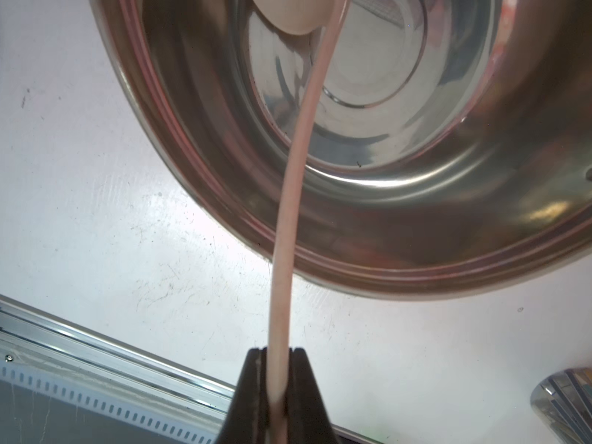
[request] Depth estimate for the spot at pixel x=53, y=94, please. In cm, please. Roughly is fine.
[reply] The camera sees the spot at pixel x=53, y=94 at a depth of 20 centimetres.
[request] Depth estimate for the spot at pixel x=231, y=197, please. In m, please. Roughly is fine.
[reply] The estimated depth of the spot at pixel x=231, y=197 from the camera is 0.12 metres.
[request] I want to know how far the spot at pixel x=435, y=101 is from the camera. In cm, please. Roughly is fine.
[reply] In camera coordinates, the spot at pixel x=435, y=101 has a depth of 21 centimetres.
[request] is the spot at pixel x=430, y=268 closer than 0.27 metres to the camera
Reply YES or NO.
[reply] YES
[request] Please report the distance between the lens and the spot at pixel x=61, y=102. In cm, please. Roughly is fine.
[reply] The range from the camera to the spot at pixel x=61, y=102 is 20 centimetres.
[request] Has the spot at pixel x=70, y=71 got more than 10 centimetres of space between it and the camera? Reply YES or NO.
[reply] YES
